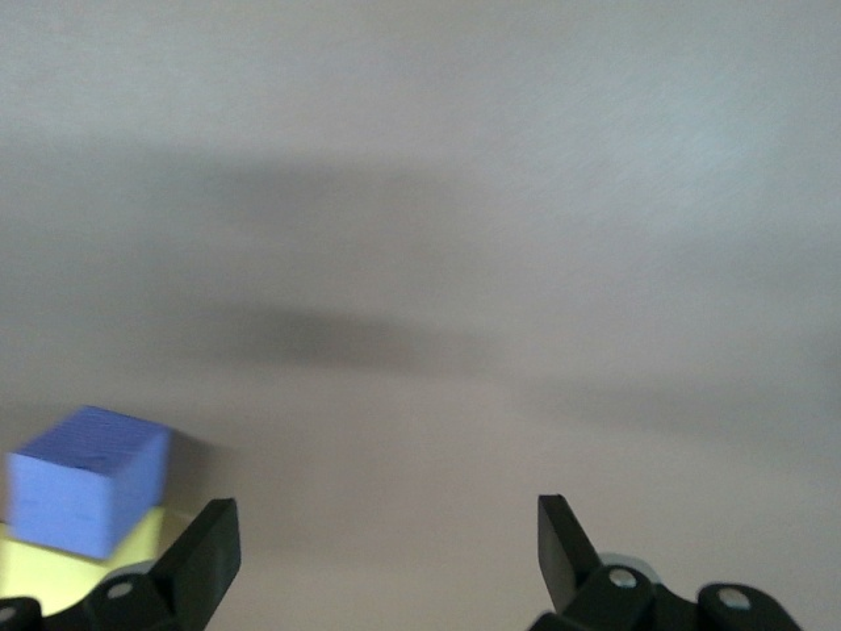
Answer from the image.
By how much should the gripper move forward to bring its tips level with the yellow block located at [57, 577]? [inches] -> 5.7 inches
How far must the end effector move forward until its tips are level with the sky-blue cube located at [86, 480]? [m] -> 0.131 metres
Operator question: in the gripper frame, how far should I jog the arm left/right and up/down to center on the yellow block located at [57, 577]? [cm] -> left 22.0 centimetres, down 12.3 centimetres
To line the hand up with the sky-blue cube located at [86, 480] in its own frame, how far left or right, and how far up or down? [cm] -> left 18.8 centimetres, down 5.2 centimetres
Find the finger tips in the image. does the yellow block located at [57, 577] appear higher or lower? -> lower
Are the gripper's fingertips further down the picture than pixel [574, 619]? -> no
